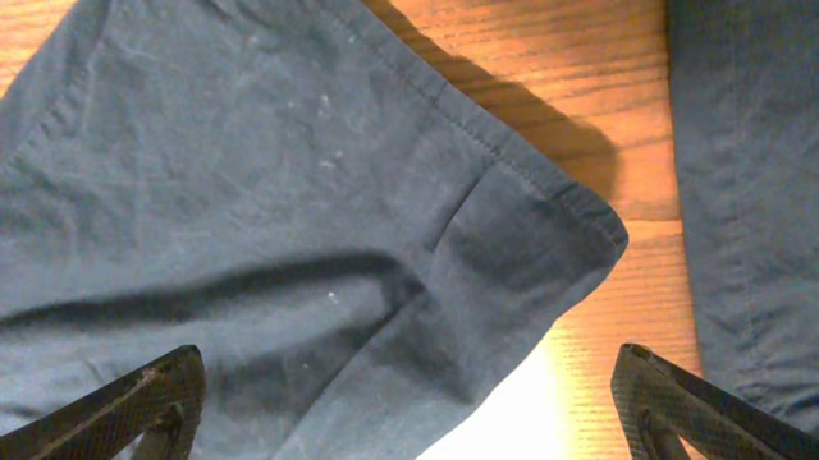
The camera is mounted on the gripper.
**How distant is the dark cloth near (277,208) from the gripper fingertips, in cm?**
Estimated at 14.0 cm.

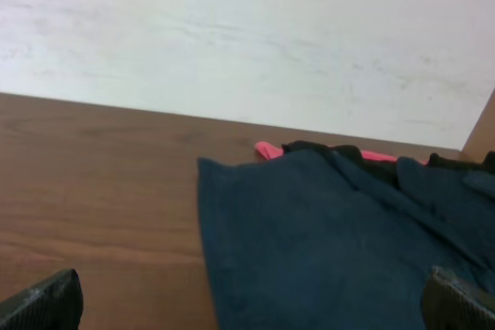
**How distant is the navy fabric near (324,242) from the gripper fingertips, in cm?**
Estimated at 27.4 cm.

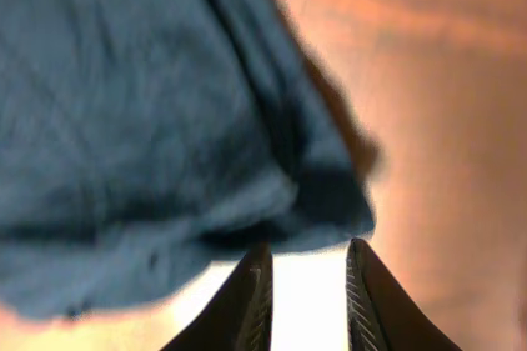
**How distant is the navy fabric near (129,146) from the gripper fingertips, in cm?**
Estimated at 19.3 cm.

